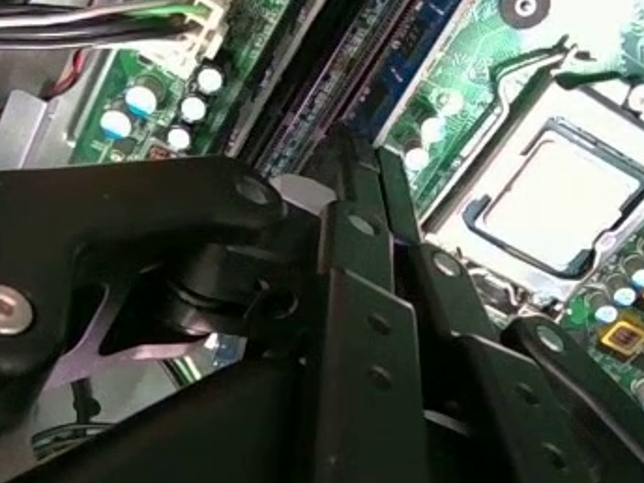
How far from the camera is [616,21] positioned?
17.8 centimetres

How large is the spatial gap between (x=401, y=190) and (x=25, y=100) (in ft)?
0.360

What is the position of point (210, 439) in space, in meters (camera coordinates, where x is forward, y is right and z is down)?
(0.077, -0.012, 0.020)

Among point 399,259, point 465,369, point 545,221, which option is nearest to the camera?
point 465,369

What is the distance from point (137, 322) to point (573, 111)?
12.4cm

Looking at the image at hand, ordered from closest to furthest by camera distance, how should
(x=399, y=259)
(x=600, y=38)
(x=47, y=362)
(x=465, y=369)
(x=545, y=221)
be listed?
(x=47, y=362)
(x=465, y=369)
(x=399, y=259)
(x=600, y=38)
(x=545, y=221)

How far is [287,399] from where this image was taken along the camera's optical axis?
3.42 inches

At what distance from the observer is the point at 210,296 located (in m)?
0.114

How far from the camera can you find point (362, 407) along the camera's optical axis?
0.261 feet

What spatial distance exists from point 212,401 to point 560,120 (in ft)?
0.445

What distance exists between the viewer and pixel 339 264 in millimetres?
107

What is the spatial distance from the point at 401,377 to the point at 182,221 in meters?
0.038

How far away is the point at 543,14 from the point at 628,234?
66 millimetres

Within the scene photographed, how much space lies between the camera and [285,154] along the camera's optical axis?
0.630 ft

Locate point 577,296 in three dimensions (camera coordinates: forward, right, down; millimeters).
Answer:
(215, 73, 16)

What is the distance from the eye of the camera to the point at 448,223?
0.203 meters

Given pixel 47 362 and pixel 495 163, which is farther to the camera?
pixel 495 163

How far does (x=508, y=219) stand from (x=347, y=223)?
0.302ft

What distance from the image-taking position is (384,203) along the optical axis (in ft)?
0.470

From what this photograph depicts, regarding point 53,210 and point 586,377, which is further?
point 586,377

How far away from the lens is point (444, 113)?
19.0 cm

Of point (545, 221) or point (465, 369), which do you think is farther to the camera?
point (545, 221)

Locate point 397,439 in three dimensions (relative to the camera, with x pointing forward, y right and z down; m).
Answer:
(0.078, 0.008, 0.021)
